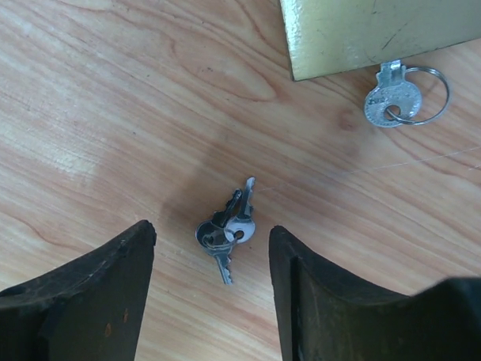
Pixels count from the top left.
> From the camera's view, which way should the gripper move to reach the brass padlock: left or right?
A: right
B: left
A
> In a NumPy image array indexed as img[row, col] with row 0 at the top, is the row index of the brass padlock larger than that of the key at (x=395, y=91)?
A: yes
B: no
B
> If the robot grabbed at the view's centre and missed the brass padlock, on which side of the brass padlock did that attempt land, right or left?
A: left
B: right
A
